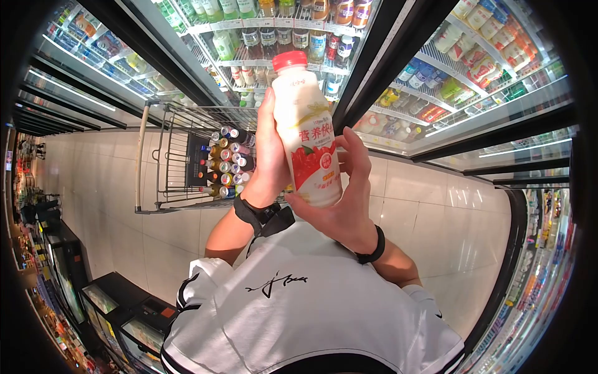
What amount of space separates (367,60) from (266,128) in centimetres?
36.0

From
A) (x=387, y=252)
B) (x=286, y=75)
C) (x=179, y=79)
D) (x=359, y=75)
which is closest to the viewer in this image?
(x=286, y=75)

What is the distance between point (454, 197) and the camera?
282.8cm

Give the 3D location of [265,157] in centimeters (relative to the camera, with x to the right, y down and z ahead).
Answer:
(-3.3, -2.8, 22.9)

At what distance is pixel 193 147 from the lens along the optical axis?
847mm

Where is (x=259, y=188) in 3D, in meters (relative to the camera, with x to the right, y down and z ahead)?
(-0.047, 0.010, 0.261)

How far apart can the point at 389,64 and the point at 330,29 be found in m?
0.25

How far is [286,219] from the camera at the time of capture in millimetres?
291

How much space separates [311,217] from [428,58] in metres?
0.72

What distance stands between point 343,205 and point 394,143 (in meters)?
1.13

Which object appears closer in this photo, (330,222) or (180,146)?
(330,222)

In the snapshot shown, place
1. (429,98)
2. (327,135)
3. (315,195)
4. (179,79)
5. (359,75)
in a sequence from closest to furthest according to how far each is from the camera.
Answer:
(327,135)
(315,195)
(359,75)
(179,79)
(429,98)

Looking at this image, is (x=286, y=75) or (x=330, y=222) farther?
(x=330, y=222)

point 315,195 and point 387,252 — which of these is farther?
point 387,252

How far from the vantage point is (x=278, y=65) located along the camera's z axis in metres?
0.19

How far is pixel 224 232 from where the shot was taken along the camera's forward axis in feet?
1.08

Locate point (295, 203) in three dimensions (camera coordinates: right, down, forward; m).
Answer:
(0.003, 0.029, 0.236)

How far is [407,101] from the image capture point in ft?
2.78

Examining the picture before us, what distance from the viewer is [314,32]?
1.782ft

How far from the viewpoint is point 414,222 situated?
1.44 metres

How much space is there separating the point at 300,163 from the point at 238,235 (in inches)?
7.66

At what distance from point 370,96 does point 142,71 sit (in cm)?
117.3

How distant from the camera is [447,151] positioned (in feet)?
2.73
